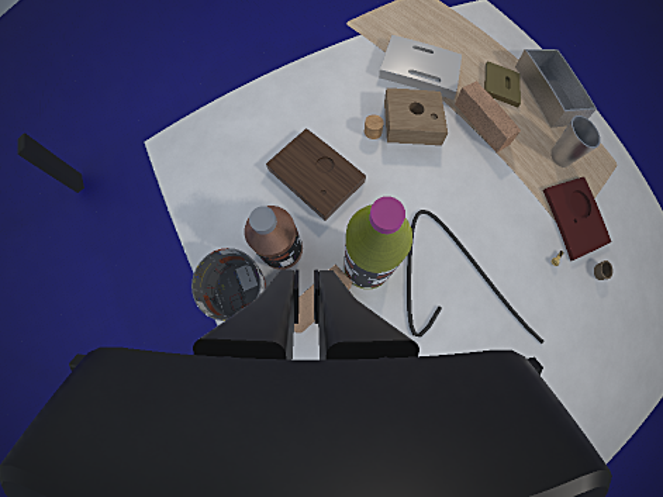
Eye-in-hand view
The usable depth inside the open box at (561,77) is 5 centimetres.
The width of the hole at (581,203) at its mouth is 5 centimetres.
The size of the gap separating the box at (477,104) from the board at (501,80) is 3 centimetres.
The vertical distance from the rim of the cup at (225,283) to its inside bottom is 7 centimetres.
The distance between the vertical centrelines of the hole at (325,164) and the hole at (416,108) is 18 centimetres.
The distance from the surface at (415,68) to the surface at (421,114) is 13 centimetres.
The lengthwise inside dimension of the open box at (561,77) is 15 centimetres.
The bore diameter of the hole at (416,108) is 3 centimetres.
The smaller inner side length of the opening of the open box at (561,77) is 9 centimetres.
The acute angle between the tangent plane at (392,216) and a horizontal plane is 0 deg.
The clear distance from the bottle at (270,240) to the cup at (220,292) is 1 centimetre.
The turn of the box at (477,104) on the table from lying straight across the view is 59 deg.
